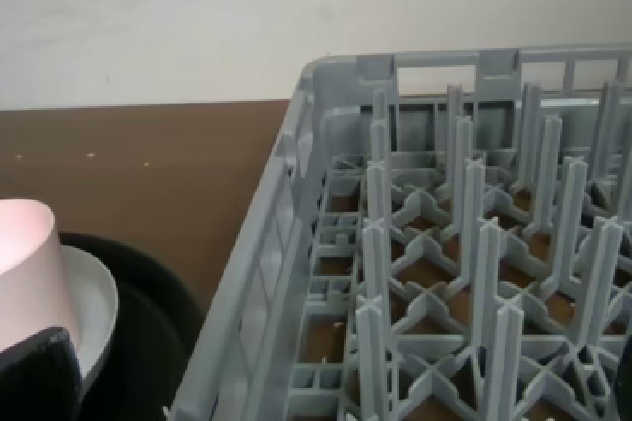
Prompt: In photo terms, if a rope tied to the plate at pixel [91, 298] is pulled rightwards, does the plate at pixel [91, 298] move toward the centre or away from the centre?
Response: toward the centre

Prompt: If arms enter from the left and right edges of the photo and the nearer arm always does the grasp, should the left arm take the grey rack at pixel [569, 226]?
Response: no

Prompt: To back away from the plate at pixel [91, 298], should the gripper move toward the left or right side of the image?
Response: right

